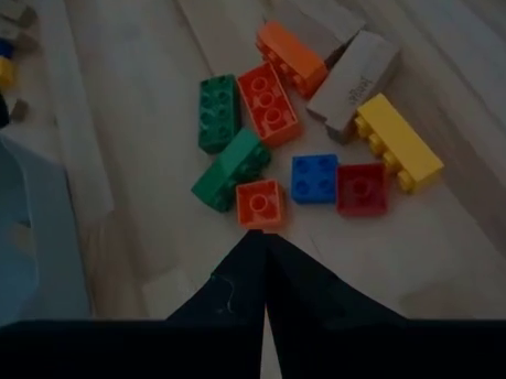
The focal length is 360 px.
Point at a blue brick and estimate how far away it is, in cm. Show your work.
Location: (313, 175)
Opposite edges: (314, 155), (314, 203)
Span in the image = 203 - 155 = 48 px
Actual span ≈ 3.4 cm
Depth = focal length × actual span / span in the image = 360 × 3.4 / 48 = 25.5 cm
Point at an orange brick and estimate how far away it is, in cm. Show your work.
Location: (275, 119)
Opposite edges: (251, 70), (286, 143)
Span in the image = √((286 - 251)² + (143 - 70)²) = 81 px
Actual span ≈ 7.0 cm
Depth = focal length × actual span / span in the image = 360 × 7.0 / 81 = 31.1 cm
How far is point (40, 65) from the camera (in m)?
0.45
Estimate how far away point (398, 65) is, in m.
0.28
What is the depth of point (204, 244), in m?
0.30
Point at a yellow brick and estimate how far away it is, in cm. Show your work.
Location: (397, 143)
Opposite edges: (361, 107), (428, 183)
Span in the image = √((428 - 361)² + (183 - 107)²) = 101 px
Actual span ≈ 6.6 cm
Depth = focal length × actual span / span in the image = 360 × 6.6 / 101 = 23.5 cm
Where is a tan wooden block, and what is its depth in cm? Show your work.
Location: (363, 71)
Opposite edges: (325, 125), (384, 39)
Span in the image = √((384 - 325)² + (125 - 39)²) = 104 px
Actual span ≈ 8.1 cm
Depth = focal length × actual span / span in the image = 360 × 8.1 / 104 = 28.0 cm
